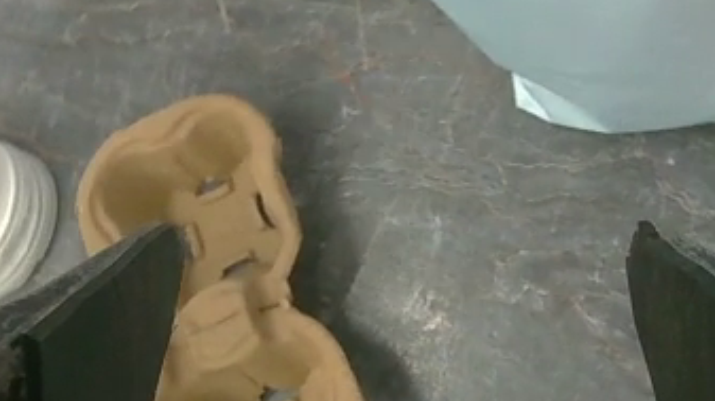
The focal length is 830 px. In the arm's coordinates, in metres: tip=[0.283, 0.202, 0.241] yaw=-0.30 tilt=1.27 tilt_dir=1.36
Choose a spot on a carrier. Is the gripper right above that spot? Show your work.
Carrier: at (238, 363)
Spot straight below the gripper: (559, 376)
Gap right in the image ≈ -0.132 m
Gap up in the image ≈ 0.006 m
Image right, in the arm's axes = (cos(yaw), sin(yaw)) = (cos(-0.30), sin(-0.30)) = (0.955, -0.296)
Image up, in the arm's axes = (-sin(yaw), cos(yaw)) = (0.296, 0.955)
Move = gap right * image right + gap up * image up = -0.132 * (0.955, -0.296) + 0.006 * (0.296, 0.955) = (-0.124, 0.045) m
New position = tip + move = (0.283, 0.202) + (-0.124, 0.045) = (0.159, 0.247) m
Distance to move = sqrt((-0.124)^2 + 0.045^2) = 0.132 m
Lined up (within 0.02 m)? 0.132 >= 0.02, so no
